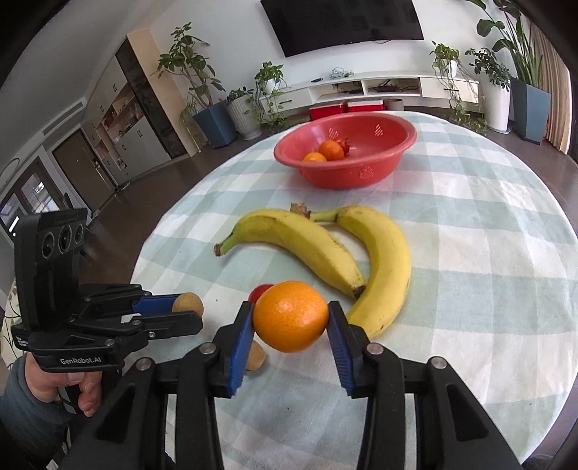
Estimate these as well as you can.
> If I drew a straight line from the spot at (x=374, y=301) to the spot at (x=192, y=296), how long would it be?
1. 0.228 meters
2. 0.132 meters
2.
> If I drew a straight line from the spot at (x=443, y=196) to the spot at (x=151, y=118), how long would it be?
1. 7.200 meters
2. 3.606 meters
2.
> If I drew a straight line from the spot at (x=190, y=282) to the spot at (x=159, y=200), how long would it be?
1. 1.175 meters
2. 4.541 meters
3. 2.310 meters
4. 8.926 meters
3.
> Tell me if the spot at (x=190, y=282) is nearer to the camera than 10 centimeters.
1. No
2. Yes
1.
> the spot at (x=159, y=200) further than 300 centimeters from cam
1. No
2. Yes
1.
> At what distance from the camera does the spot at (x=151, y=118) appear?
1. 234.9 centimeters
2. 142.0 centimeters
1.
